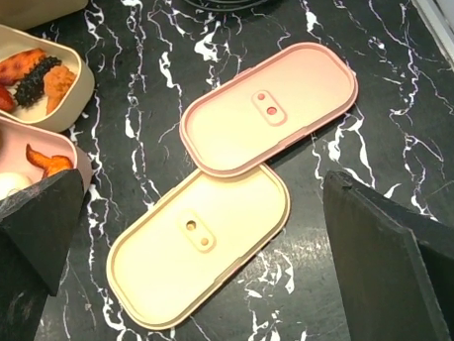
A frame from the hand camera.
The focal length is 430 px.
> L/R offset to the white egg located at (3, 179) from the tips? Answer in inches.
Left: 8.5 in.
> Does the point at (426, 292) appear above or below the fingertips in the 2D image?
Below.
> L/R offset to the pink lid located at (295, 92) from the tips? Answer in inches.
Right: 3.5 in.
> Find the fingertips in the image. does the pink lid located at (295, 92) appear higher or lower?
Higher.
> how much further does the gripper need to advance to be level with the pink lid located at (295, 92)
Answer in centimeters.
~23.5 cm.
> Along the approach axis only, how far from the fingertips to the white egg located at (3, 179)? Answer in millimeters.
~164 mm.
